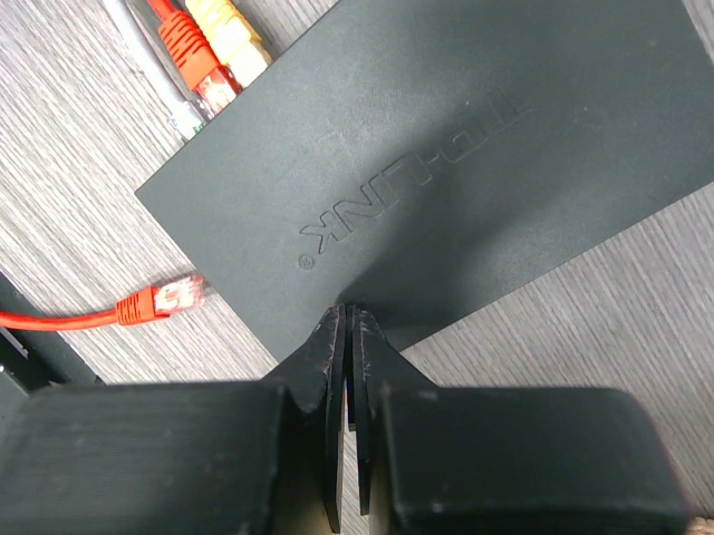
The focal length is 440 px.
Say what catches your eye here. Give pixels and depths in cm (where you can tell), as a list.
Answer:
- red plug (191, 54): 14.0 cm
- clear plug (184, 113)
- yellow plug (232, 36): 13.5 cm
- loose plug (162, 299): 18.1 cm
- flat black box (446, 145): 12.8 cm

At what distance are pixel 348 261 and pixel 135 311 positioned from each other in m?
0.106

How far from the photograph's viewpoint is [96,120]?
0.170m

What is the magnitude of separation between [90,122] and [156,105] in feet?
0.098

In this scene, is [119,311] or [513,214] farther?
[119,311]

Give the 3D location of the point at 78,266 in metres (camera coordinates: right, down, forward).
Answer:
(-0.125, 0.000, 0.194)

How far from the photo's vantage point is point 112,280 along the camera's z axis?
194mm

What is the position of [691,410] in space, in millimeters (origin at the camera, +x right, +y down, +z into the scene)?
(138, 60, 179)

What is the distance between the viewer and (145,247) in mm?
186

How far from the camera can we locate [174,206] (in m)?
0.150

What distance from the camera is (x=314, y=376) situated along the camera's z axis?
8.7 centimetres

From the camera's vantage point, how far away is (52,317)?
0.674ft

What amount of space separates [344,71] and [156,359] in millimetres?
158

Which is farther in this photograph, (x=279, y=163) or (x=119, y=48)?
(x=119, y=48)

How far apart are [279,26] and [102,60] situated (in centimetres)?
7.0

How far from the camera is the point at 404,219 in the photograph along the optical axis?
139 millimetres

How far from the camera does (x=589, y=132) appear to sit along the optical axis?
12.1 cm

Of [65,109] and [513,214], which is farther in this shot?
[65,109]
